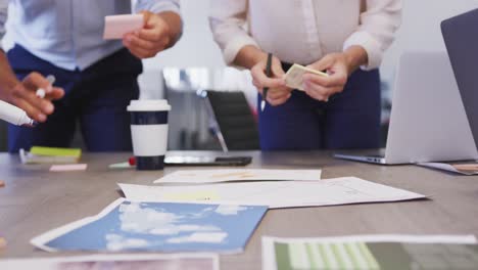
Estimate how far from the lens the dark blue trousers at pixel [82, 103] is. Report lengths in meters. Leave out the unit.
1.8

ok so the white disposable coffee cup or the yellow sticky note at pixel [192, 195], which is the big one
white disposable coffee cup

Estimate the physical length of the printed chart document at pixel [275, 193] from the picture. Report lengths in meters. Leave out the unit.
0.5

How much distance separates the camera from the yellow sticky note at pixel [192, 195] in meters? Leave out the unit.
1.2

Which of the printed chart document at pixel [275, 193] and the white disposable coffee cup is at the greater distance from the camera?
white disposable coffee cup

